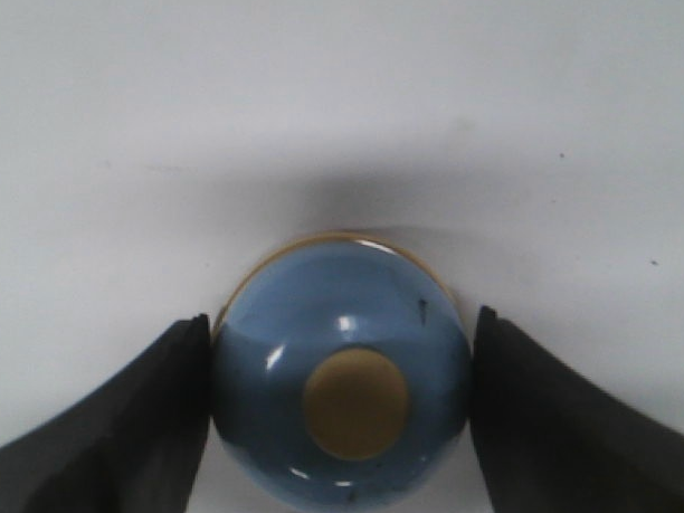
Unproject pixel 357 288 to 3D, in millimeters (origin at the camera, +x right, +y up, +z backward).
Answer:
(3, -7, -112)

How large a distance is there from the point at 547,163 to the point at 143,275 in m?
0.115

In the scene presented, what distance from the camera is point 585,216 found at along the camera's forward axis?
0.506 feet

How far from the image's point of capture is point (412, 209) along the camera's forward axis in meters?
0.151

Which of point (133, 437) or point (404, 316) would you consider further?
point (404, 316)

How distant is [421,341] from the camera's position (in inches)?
4.36

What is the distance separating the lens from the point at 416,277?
120 millimetres

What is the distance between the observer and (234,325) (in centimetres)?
11.5

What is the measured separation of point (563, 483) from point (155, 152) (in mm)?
121

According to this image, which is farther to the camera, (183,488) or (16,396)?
(16,396)

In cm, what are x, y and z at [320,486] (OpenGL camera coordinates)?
(-0.4, -4.5, -11.0)

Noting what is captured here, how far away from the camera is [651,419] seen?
7.9 cm

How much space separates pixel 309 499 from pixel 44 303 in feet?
0.283

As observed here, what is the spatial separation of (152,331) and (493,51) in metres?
0.121

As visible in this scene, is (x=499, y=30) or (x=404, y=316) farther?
(x=499, y=30)

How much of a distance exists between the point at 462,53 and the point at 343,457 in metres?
0.111

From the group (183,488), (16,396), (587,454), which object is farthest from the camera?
(16,396)

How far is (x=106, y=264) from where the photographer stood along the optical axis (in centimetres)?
14.6

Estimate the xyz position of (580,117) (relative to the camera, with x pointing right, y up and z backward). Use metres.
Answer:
(0.067, 0.039, -0.154)

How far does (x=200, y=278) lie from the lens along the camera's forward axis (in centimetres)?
14.8

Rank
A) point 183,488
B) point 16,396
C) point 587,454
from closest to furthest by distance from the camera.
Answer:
1. point 587,454
2. point 183,488
3. point 16,396

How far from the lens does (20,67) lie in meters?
0.144

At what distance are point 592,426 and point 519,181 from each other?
0.288 ft
